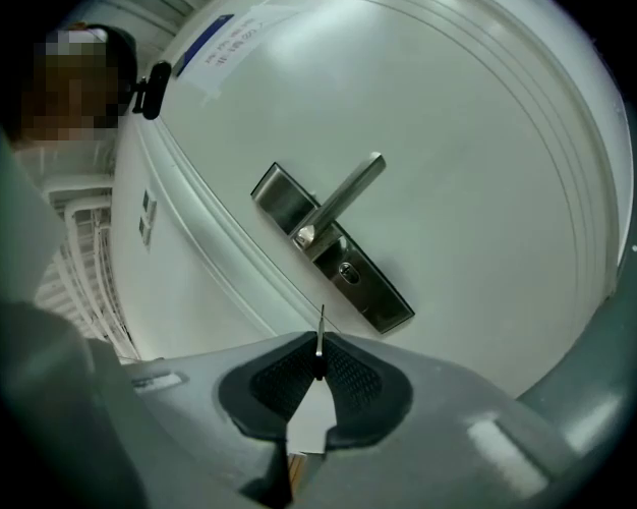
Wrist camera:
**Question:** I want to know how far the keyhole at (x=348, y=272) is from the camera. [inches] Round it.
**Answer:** It's roughly 9 in from the lens.

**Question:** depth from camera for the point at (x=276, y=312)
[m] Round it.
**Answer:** Roughly 0.26 m.

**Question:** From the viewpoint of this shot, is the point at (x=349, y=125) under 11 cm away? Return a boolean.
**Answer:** False

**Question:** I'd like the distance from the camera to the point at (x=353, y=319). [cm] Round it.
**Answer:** I'd estimate 25 cm.

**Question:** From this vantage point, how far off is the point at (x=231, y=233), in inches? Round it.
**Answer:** Estimated at 10 in.

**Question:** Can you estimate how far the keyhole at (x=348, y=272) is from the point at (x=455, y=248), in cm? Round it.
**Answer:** About 16 cm.

